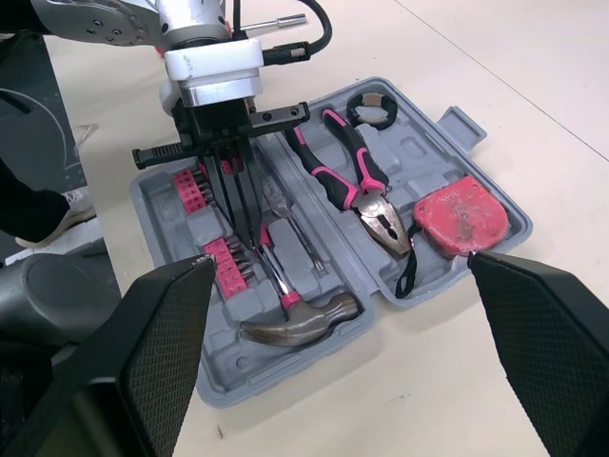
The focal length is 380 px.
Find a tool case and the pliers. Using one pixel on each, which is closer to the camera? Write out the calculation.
Tool case: at (422, 154), depth ≈ 30.2 cm
Pliers: at (377, 213), depth ≈ 27.2 cm
Comparison: 27.2 < 30.2
Closer to the camera: pliers
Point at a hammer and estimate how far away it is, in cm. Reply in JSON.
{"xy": [307, 324], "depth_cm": 23.5}
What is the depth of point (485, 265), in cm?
9.1
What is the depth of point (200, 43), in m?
0.21
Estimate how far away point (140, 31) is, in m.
0.25
